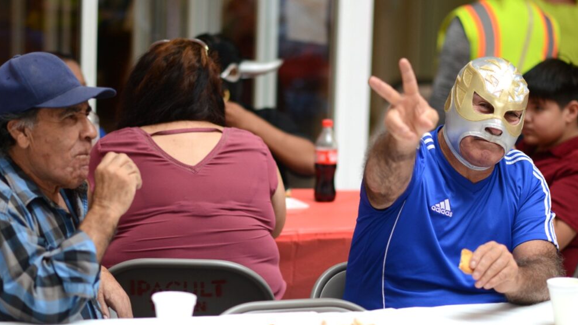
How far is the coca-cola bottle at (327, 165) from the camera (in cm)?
726.6
